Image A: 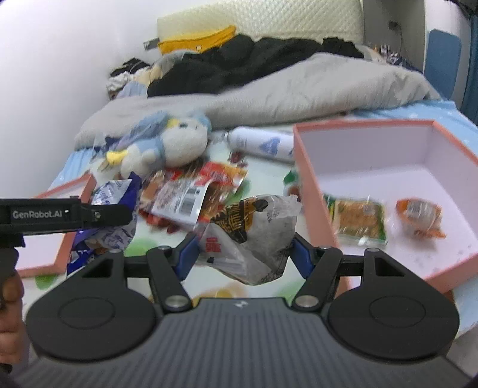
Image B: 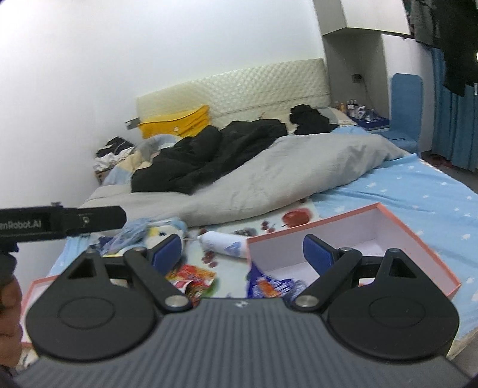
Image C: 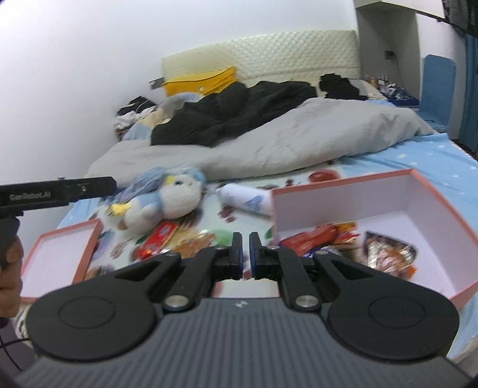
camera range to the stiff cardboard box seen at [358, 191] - 41.7 centimetres.
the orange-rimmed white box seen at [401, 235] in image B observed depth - 37.6 centimetres.
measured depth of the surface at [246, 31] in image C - 161.7 centimetres.
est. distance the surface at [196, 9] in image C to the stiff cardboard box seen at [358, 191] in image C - 204.4 centimetres.
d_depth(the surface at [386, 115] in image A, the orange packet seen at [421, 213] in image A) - 32.9 centimetres.
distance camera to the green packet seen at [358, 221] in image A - 30.9 centimetres.
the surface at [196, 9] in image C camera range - 151.1 centimetres.
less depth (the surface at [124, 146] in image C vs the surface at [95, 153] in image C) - The surface at [124, 146] in image C.
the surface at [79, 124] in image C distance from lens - 126.0 centimetres.
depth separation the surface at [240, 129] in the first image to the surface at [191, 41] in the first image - 96.6 centimetres.
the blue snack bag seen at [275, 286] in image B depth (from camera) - 37.8 centimetres.
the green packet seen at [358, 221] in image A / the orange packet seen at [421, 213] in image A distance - 10.5 centimetres.
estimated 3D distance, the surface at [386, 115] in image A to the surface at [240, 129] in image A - 47.8 centimetres.
